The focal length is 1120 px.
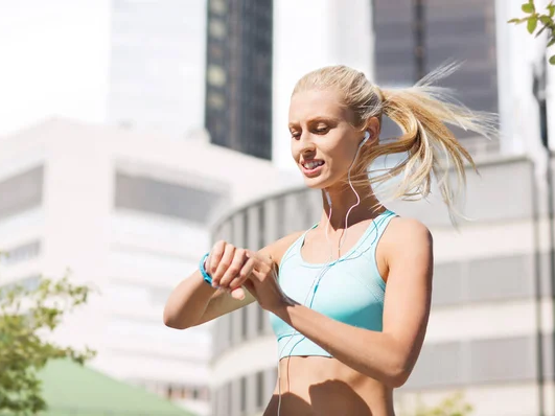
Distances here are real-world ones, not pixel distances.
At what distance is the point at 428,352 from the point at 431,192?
46716 mm

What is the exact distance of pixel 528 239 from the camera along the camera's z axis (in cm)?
4802

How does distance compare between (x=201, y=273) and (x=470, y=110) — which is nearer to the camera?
(x=201, y=273)

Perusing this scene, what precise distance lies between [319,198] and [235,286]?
1962 inches

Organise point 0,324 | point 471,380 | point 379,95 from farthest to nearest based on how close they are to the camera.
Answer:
1. point 471,380
2. point 0,324
3. point 379,95

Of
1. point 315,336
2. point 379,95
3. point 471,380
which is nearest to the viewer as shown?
point 315,336

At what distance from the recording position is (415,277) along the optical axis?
9.15 ft

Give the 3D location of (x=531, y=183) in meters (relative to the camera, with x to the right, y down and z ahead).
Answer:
(10.92, -1.06, 48.09)

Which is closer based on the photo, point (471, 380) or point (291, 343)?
point (291, 343)

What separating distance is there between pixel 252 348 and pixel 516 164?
1605 centimetres

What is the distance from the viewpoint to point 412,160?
313 cm

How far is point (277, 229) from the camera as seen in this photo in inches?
2191

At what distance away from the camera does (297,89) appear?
120 inches

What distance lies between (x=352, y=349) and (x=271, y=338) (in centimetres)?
5192

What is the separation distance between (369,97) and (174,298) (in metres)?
0.77

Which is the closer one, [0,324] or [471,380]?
[0,324]

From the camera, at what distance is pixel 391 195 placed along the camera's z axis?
310 centimetres

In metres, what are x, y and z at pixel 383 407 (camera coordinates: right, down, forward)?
(0.27, 0.51, 2.87)

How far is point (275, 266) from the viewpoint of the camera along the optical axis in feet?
10.8

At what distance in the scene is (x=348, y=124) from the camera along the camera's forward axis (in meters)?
3.02

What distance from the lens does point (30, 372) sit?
51.2 feet

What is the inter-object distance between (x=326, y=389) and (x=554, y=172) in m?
45.6

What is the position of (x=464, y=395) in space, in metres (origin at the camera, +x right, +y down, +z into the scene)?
(7.89, 7.91, 47.19)
